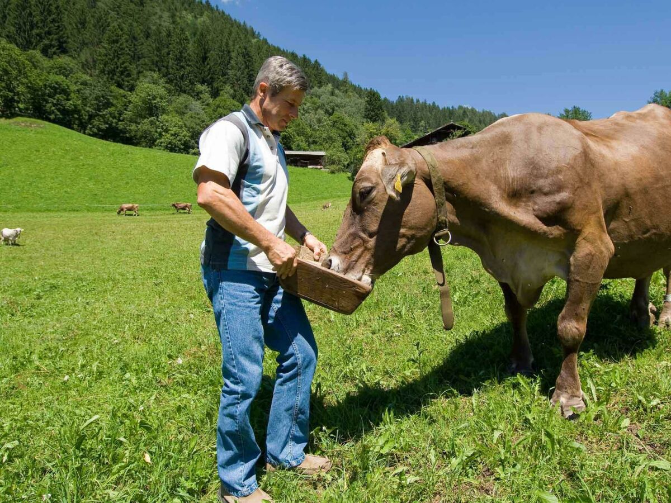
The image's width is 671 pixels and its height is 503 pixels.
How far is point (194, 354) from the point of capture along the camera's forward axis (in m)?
5.05

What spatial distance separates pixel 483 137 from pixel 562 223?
2.96 feet

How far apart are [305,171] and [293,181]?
10.0 m

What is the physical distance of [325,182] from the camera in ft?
183

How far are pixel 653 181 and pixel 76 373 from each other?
5.96m

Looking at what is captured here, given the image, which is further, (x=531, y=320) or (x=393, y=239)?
(x=531, y=320)

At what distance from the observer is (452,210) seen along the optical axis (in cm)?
334

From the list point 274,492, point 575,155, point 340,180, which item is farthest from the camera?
point 340,180

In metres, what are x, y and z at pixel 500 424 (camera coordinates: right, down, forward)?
(1.21, 1.27, 3.11)

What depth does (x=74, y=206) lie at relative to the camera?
32.8 m

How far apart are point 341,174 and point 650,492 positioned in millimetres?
68284

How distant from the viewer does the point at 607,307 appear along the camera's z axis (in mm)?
5273

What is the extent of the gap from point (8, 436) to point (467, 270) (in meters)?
6.64

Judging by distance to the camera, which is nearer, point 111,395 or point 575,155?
point 575,155

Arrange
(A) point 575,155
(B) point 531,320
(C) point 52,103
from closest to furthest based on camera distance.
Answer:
(A) point 575,155
(B) point 531,320
(C) point 52,103

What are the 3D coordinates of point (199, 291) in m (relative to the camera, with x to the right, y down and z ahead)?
(-2.74, 0.80, 8.55)

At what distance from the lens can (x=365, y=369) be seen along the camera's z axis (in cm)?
424

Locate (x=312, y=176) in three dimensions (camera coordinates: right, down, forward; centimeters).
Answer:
(-312, -1037, 5862)

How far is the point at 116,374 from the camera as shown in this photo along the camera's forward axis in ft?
14.8

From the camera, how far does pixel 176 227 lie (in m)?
23.8

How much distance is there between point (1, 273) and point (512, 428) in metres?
13.6

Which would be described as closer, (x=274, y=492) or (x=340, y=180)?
(x=274, y=492)

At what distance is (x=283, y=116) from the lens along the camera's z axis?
2709 mm
